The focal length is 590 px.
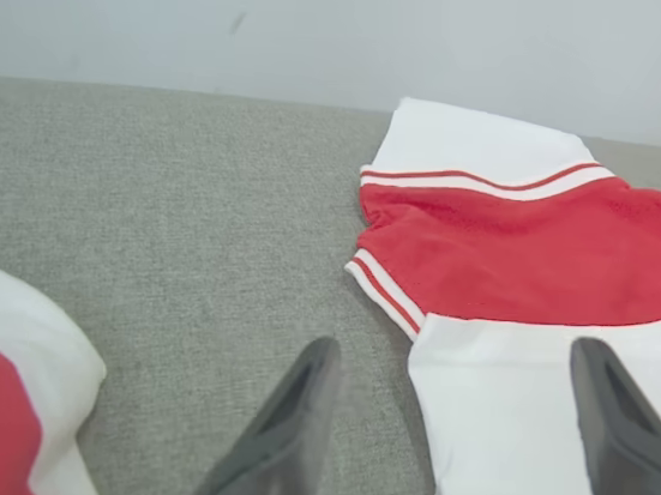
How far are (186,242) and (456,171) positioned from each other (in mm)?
126

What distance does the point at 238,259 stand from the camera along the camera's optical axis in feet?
0.76

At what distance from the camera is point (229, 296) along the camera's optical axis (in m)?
0.21

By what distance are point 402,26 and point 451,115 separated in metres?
0.22

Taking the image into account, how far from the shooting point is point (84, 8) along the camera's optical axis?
17.53 inches

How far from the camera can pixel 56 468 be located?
0.14 m

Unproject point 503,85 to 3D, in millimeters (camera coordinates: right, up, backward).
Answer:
(162, 152, -551)

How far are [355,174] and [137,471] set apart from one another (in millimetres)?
185

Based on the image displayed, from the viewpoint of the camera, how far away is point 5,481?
0.13m

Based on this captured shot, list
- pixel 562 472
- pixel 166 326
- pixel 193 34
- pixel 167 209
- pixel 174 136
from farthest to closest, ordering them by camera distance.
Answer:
1. pixel 193 34
2. pixel 174 136
3. pixel 167 209
4. pixel 166 326
5. pixel 562 472

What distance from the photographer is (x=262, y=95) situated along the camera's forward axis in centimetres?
50.5

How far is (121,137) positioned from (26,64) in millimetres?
209

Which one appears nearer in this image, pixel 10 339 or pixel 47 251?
pixel 10 339

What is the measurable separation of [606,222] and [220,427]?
0.722 ft

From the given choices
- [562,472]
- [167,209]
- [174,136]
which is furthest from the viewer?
[174,136]

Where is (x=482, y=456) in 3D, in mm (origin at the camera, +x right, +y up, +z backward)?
(45, -62, -162)

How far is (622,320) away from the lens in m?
0.23

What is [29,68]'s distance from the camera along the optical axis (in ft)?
1.50

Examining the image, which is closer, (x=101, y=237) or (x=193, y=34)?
(x=101, y=237)

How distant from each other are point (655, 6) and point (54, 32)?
504 mm

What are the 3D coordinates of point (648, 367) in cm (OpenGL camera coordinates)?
(11.9, -4.4, -19.7)

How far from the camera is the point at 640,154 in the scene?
44.7cm

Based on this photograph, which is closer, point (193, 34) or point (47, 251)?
point (47, 251)
